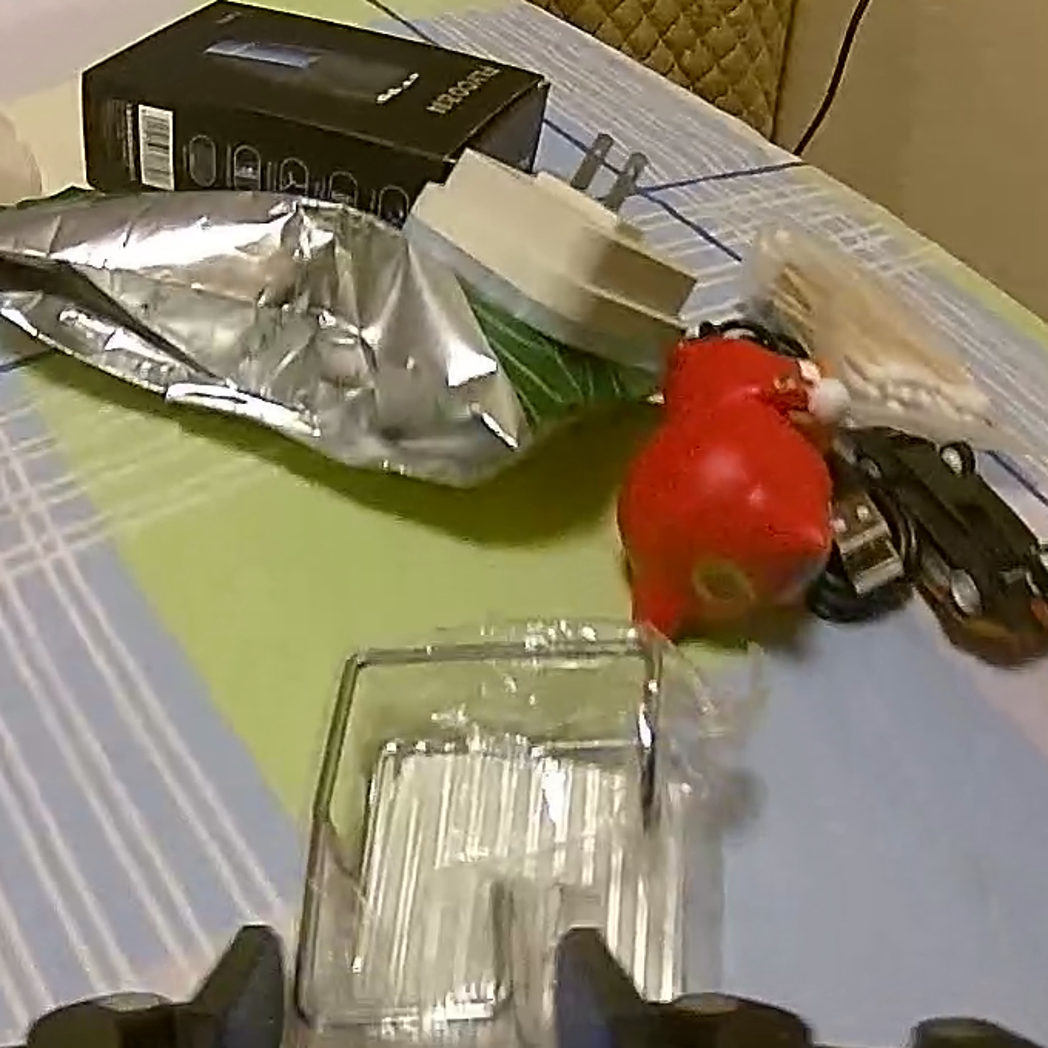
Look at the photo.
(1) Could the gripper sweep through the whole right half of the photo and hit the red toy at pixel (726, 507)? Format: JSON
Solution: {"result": "yes"}
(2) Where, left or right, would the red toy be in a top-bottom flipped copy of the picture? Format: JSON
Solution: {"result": "right"}
